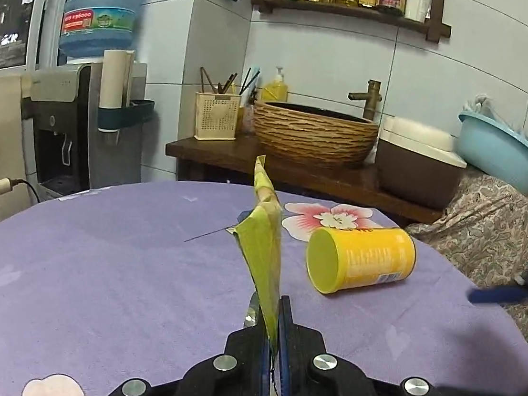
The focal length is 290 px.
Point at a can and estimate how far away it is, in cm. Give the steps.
Position in the image: (361, 259)
Edge pixels: (360, 229), (360, 287)
Apparent size = 287 - 229 = 58 px
True size ≈ 6.2 cm
Distance = focal length · true size / apparent size = 290 · 6.2 / 58 = 31.0 cm
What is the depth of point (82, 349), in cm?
19.0
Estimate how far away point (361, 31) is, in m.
0.88
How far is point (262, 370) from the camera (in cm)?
7.4
